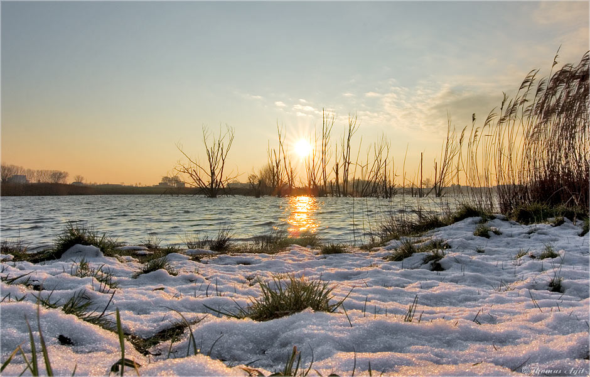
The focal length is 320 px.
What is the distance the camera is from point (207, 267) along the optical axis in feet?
13.2

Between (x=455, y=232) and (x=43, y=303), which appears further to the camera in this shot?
(x=455, y=232)

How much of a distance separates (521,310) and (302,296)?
1.47 metres

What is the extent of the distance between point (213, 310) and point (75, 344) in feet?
2.10

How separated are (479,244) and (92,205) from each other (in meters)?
20.3

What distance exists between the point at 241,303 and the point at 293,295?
44cm

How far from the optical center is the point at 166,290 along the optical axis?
2.65m

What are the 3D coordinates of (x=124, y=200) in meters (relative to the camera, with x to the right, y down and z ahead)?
(-13.19, 0.95, 24.89)

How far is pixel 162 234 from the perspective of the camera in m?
7.78

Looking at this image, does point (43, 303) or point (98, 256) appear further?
point (98, 256)

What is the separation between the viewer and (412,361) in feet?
4.21

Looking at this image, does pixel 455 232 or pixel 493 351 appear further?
pixel 455 232

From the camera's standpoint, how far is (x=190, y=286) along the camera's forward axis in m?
2.83

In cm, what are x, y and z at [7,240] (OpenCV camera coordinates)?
(-593, 107, 662)

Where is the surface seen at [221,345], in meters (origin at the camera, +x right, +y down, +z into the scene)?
(-0.34, 0.72, 1.47)

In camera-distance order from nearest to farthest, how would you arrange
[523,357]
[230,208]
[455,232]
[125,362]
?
1. [125,362]
2. [523,357]
3. [455,232]
4. [230,208]

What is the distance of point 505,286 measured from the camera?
112 inches

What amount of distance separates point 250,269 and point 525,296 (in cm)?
278

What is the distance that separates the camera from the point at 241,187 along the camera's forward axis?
30.8 metres

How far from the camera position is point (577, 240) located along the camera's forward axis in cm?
419

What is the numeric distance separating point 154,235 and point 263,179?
26131mm

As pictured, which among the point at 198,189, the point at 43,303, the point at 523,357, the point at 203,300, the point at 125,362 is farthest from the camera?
the point at 198,189

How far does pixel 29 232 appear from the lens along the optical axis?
7746 mm
